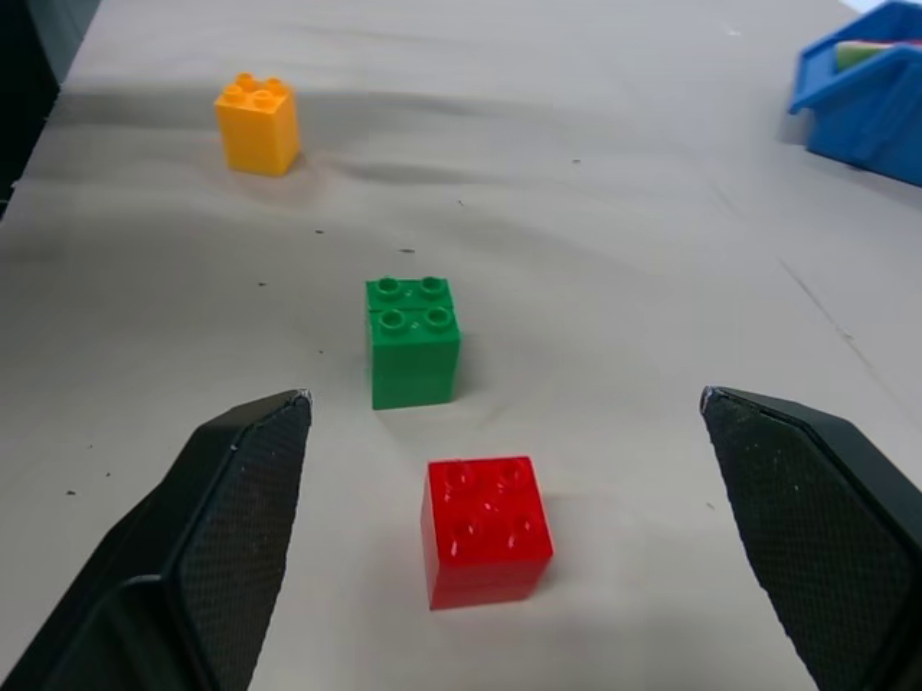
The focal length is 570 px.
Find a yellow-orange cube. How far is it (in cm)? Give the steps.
Position in the image: (258, 123)
Endpoints: (252, 76), (262, 174)
Apparent size = √((262 − 252)² + (174 − 76)²) = 99 px
Actual size ≈ 4.7 cm
Depth = focal length × actual size / apparent size = 570 × 4.7 / 99 = 27.1 cm
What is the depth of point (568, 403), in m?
0.213
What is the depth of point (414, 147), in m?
0.317
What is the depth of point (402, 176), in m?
0.298
